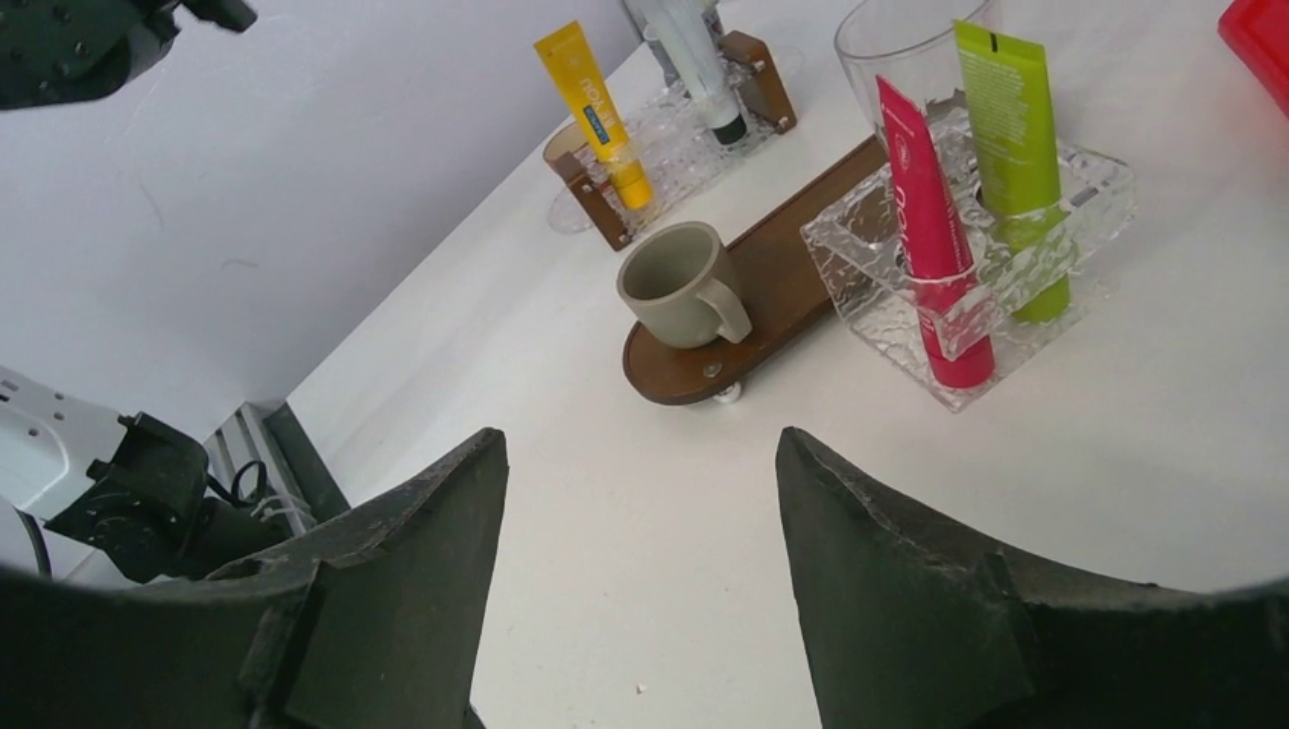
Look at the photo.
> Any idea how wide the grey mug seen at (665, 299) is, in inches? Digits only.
2.4
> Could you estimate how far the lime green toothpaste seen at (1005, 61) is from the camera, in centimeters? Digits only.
23.1
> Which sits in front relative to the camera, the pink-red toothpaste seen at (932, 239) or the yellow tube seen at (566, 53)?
pink-red toothpaste
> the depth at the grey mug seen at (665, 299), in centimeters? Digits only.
35.6
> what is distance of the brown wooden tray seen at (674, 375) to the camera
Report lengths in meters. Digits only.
0.395
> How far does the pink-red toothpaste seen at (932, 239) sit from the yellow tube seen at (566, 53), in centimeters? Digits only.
35.4
